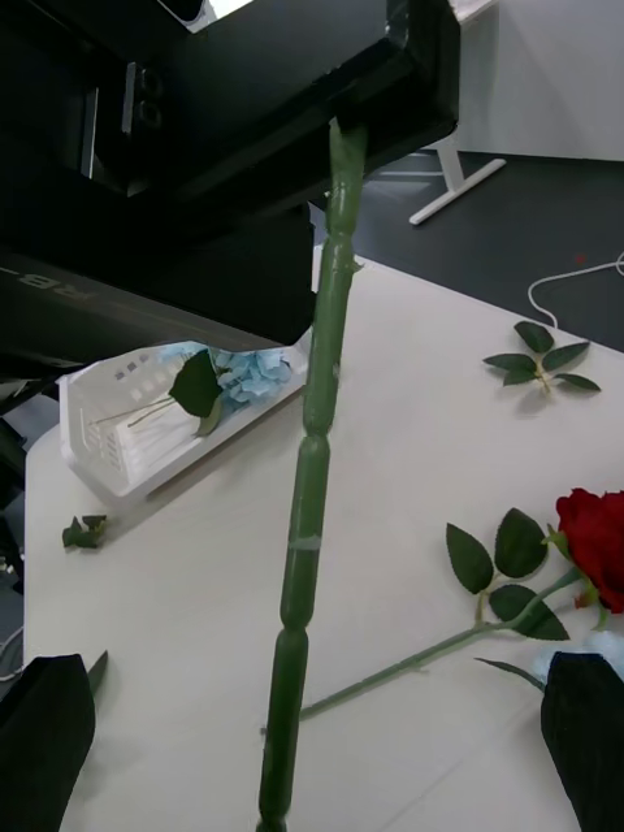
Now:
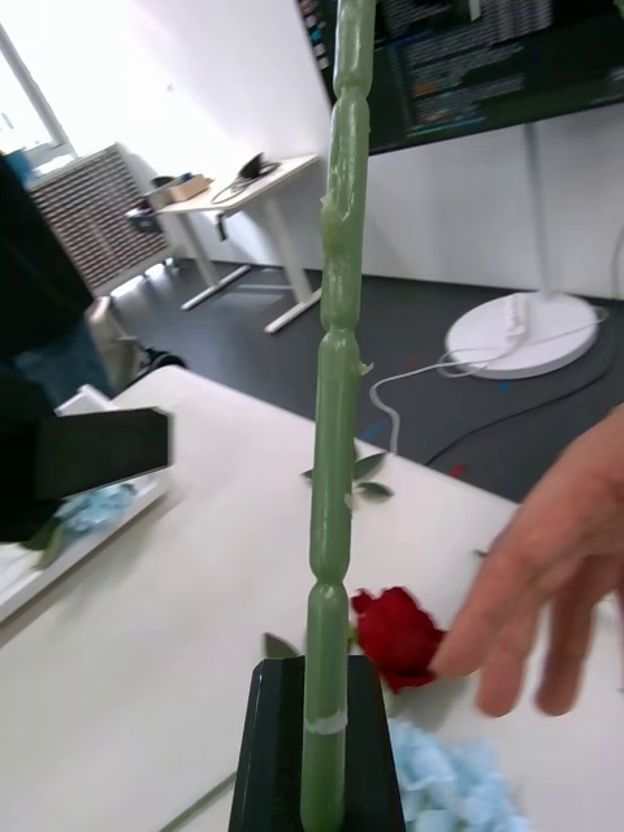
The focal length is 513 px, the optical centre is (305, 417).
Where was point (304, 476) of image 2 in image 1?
[485, 362]
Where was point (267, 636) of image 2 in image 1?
[448, 526]
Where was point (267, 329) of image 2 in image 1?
[411, 220]
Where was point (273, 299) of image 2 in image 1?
[419, 188]
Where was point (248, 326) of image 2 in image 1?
[392, 217]
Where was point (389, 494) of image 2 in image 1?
[595, 389]
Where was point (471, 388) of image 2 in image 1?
out of view
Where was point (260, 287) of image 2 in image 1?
[406, 174]
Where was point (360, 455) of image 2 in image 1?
[555, 344]
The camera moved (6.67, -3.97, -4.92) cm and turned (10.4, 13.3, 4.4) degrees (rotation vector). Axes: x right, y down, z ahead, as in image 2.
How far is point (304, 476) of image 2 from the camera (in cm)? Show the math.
In image 1: (485, 362)
Lens distortion: small
With the camera's turn undone = (485, 362) rotated by (-10.4, -13.3, -4.4) degrees = (358, 448)
Parallax in x = 358 - 304 = 54 px
Pixels from centre = 358 - 305 = 53 px
Depth = (focal length · move right - pixels from centre · move ahead) / parallax = (513 · 6.67 - 53 · (-4.92)) / 54 = (3421.71 - (-260.76)) / 54 = 3682.47 / 54 = 68.2 cm
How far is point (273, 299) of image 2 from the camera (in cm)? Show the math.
In image 1: (419, 188)
Lens distortion: small
With the camera's turn undone = (419, 188) rotated by (-10.4, -13.3, -4.4) degrees = (282, 293)
Parallax in x = 282 - 273 = 9 px, too small to triangulate
Depth ≈ 327.7 cm
